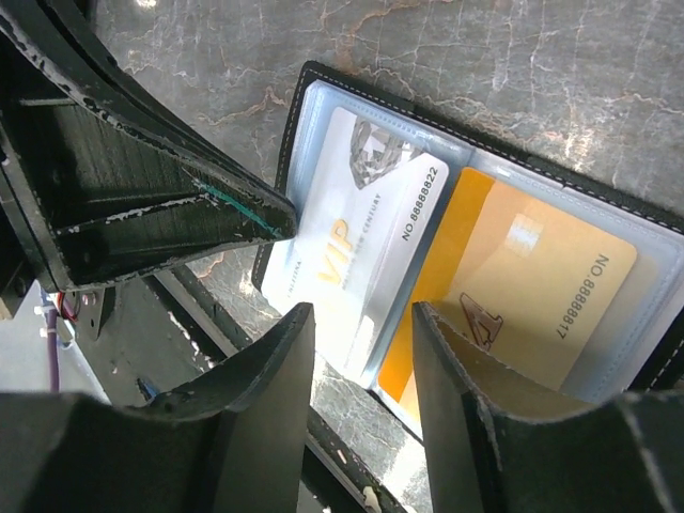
Operator: Report the depth value at the spot at pixel (327, 430). Roughly is fine.
Robot: approximately 9 in
Operator: Distance from the spot at pixel (327, 430) to the spot at pixel (308, 483)? Roughly is fine.
Robot: approximately 1 in
Operator: Would the spot at pixel (308, 483) be more than 10 in from the camera in this shot?
Robot: no
